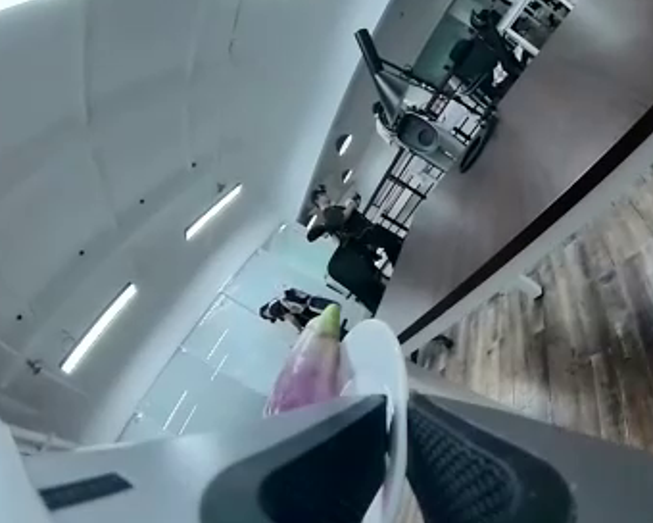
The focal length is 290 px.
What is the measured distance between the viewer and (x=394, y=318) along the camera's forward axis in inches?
27.37

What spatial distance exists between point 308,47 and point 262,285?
3.664 metres

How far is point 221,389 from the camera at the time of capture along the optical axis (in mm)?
4050

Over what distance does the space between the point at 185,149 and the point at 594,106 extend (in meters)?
4.635

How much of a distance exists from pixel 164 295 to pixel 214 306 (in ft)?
2.861

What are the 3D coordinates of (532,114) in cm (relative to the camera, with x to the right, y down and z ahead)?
(42.2, -32.1, 47.4)

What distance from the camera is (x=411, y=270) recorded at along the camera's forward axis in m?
0.796

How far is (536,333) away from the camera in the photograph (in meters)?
1.066

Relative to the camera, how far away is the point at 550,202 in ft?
0.901

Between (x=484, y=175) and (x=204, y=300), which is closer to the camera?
(x=484, y=175)

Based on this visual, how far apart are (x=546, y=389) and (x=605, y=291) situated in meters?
0.456

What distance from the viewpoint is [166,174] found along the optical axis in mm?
3960

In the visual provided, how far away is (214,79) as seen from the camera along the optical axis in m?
3.511

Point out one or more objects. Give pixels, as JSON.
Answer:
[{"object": "eggplant", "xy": [308, 368]}]

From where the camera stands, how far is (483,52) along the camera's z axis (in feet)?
7.698

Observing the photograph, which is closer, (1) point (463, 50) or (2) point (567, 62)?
(2) point (567, 62)

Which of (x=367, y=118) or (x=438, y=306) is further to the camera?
(x=367, y=118)

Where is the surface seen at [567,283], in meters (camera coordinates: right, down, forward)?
(1.059, 0.104, 1.007)
